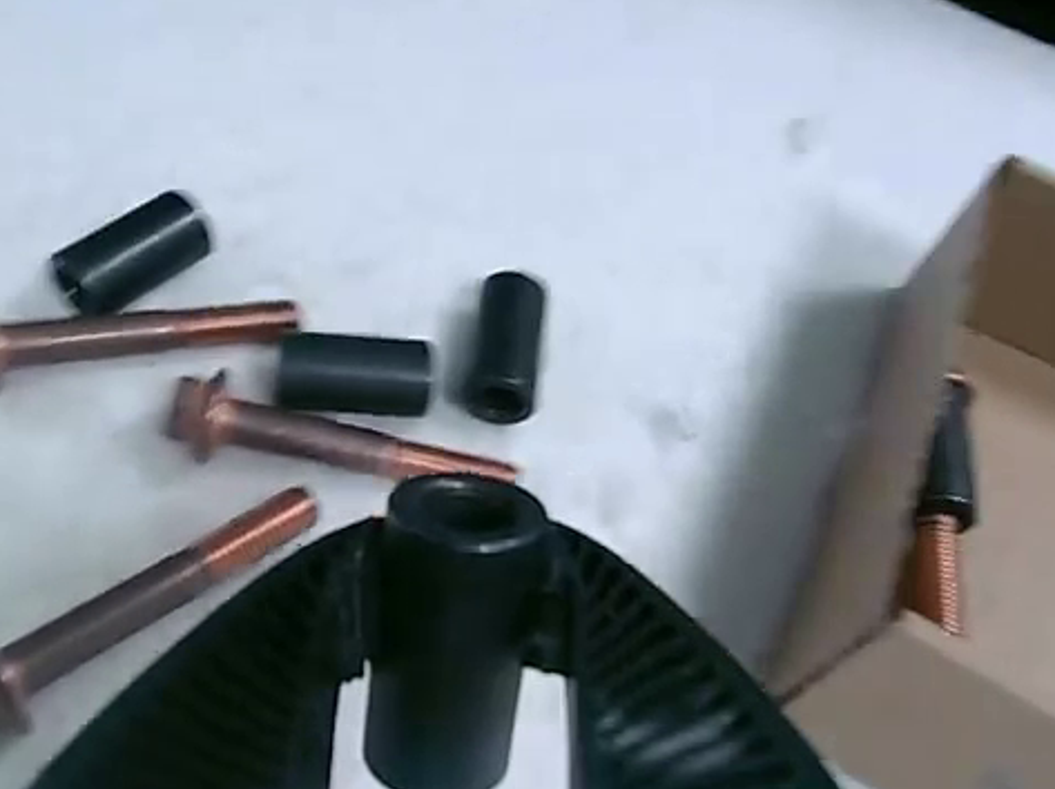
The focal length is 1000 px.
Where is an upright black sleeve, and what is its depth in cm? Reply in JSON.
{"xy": [447, 629], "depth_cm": 12.3}
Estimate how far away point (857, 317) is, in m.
0.28
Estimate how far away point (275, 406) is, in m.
0.22
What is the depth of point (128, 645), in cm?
18.6
